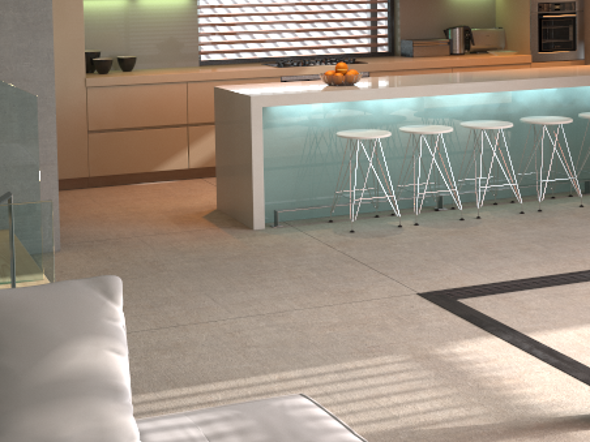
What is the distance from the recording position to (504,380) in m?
4.93

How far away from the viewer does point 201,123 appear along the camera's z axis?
381 inches

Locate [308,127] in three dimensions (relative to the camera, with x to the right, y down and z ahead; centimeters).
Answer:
(9, -65, 797)

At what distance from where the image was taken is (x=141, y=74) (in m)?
9.40

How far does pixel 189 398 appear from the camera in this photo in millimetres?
4797

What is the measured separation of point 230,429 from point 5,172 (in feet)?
9.17

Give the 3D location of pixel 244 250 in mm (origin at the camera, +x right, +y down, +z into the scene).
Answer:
(-310, 178, 7221)

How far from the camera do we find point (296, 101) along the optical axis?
7728 mm

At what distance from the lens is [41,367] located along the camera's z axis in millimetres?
3107

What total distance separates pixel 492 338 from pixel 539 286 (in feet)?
3.22

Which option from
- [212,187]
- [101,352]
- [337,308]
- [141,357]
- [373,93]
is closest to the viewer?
[101,352]

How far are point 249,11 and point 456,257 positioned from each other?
14.1ft

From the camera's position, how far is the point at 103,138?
369 inches

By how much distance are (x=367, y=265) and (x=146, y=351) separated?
6.02 feet

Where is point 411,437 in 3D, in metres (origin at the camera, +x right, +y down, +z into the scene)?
(0.43, 0.78, 4.37)

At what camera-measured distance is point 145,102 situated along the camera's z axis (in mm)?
9433

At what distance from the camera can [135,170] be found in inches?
374

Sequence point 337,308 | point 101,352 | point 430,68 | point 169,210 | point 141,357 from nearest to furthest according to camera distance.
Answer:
point 101,352, point 141,357, point 337,308, point 169,210, point 430,68

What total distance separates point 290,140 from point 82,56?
2205 mm

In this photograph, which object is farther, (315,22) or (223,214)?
(315,22)

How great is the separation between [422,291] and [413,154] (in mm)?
1862

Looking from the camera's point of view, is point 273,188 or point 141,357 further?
point 273,188

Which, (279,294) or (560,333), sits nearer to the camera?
(560,333)
